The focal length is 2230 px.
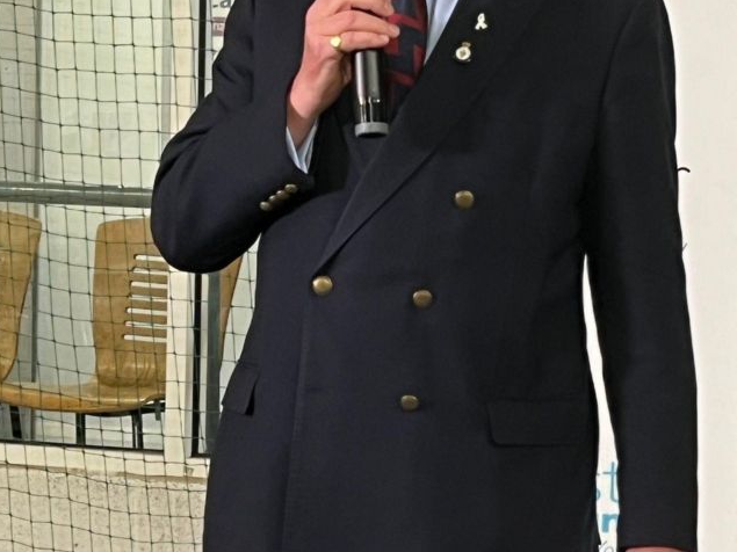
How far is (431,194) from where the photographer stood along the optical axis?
2.16 m

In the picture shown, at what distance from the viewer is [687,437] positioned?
2.25 m

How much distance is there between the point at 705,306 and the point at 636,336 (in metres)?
1.06

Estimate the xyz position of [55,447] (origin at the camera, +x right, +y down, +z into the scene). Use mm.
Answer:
(-656, 361, 4769)

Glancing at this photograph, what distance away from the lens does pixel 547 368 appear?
2.19 m

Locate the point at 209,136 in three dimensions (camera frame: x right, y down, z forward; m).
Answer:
(-0.15, -0.14, 2.20)

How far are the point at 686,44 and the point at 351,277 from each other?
1.27m

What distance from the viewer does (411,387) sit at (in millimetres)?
2142

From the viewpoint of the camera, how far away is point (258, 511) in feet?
7.10

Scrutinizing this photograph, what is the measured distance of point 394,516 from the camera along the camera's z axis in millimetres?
2112

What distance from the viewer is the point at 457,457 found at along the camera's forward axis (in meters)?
2.14

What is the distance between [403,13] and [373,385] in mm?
371

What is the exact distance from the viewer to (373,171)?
7.09ft

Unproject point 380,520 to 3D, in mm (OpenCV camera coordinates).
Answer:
(11, 231, 2112)

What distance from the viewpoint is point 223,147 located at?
2162mm

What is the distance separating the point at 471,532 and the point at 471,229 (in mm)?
294

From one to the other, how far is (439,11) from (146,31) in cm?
300
